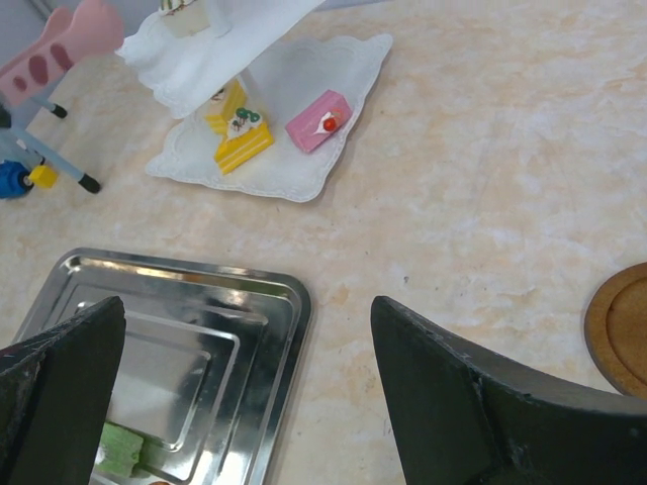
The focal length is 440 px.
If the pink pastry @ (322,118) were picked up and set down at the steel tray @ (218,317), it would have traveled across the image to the left.
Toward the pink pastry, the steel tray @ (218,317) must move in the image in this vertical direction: up.
